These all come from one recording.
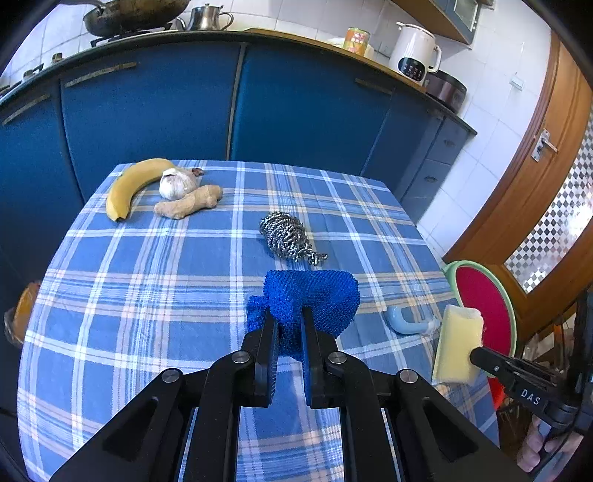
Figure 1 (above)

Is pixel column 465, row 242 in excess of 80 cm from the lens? Yes
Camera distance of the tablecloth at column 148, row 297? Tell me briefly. It's roughly 18.4 cm from the lens.
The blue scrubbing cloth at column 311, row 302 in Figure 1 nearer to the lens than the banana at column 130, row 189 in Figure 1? Yes
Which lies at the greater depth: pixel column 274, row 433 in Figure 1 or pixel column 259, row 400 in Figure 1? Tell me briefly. I think pixel column 274, row 433 in Figure 1.
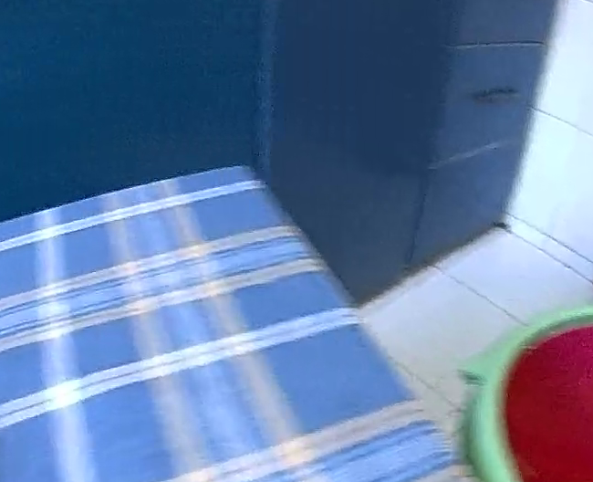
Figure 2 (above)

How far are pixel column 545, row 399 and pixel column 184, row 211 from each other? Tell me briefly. Close to 27.4 cm.
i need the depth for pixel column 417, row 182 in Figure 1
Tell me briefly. That's 97.5 cm.
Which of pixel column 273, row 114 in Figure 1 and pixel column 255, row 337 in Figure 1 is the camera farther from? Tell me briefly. I think pixel column 273, row 114 in Figure 1.
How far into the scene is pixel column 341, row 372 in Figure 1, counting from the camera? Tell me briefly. It's 6.9 cm away.
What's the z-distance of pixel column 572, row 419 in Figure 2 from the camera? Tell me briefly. It's roughly 36.5 cm from the lens.
